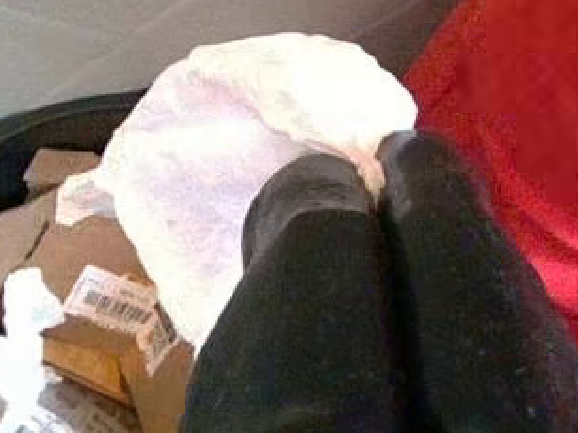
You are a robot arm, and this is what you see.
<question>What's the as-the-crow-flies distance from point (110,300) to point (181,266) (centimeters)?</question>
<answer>Straight line: 41.9 centimeters.</answer>
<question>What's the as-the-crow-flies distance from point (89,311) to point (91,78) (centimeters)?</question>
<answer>Straight line: 19.3 centimeters.</answer>
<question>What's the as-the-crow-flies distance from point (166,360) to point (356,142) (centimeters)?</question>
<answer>Straight line: 45.0 centimeters.</answer>
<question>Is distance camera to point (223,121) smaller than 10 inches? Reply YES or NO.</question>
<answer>YES</answer>
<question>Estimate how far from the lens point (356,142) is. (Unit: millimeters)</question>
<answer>Looks like 101 millimeters.</answer>
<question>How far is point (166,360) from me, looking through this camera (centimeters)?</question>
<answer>Point (166,360) sits about 52.8 centimeters away.</answer>
